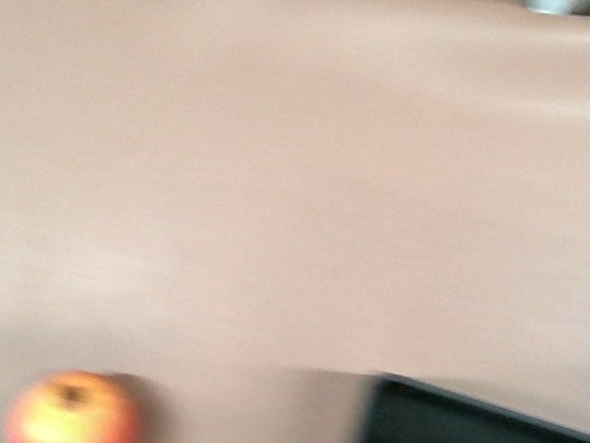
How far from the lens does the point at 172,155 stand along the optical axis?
1.534 feet

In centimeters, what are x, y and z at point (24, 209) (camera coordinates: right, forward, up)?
(-21.8, 47.5, 0.9)

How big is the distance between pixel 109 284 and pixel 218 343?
0.326 ft

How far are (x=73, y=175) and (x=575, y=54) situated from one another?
0.402 metres

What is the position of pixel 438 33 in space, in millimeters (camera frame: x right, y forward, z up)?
(112, 458, 144)

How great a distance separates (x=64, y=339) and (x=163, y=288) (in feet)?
0.291

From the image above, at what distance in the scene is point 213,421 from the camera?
0.427 m

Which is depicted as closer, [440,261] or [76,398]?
[76,398]

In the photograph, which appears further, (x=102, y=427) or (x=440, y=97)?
(x=440, y=97)

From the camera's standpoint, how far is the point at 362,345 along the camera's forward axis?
1.390 ft

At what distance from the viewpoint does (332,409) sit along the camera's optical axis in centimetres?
41.8

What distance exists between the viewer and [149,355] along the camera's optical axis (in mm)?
442

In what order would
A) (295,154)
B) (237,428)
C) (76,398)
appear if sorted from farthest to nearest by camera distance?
(295,154), (237,428), (76,398)

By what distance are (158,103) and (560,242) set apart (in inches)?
12.95

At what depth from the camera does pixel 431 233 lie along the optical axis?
17.01 inches

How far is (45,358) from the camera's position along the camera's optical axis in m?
0.452

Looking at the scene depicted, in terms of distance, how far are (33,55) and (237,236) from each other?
0.759 ft

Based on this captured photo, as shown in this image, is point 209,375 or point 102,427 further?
point 209,375

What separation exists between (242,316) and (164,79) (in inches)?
7.89

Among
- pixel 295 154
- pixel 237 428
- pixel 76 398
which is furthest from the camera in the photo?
pixel 295 154

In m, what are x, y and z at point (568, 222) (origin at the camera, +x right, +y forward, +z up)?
(0.203, 0.421, -0.001)

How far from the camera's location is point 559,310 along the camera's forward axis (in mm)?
411

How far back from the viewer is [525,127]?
1.435 ft
